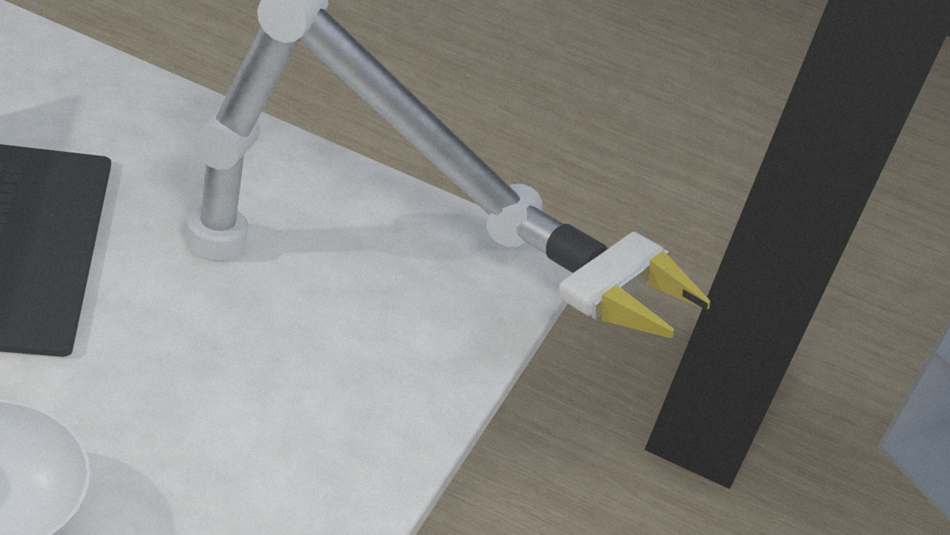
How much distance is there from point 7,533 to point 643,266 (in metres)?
0.703

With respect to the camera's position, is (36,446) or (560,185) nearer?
(36,446)

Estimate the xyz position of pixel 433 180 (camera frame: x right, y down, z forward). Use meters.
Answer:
(-0.093, -0.193, 2.926)

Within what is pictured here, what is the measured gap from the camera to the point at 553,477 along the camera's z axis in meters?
2.290

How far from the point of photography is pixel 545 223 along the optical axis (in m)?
1.501

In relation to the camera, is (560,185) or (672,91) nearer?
(560,185)

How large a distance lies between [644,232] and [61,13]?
58.30 inches

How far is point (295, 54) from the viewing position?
3227mm

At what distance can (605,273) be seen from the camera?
1.439 metres

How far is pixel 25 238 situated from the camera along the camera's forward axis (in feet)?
4.783

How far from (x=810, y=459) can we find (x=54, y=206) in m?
1.522

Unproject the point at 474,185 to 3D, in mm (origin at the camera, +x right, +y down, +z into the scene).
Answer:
(0, -92, 1485)

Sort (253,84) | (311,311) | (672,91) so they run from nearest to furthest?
(253,84) → (311,311) → (672,91)

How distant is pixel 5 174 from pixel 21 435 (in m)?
0.433

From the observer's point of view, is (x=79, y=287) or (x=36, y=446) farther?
(x=79, y=287)

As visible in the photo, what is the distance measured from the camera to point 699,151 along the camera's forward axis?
3.264m

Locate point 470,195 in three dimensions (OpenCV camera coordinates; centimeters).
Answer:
(-0.5, -8.2, 150.2)

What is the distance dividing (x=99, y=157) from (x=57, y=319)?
0.299 metres

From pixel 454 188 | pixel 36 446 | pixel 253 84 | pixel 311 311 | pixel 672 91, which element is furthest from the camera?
pixel 672 91

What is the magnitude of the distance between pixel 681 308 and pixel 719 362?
530mm

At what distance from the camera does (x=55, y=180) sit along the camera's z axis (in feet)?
5.081

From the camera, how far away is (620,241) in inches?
58.18

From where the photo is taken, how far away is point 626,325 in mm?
1411
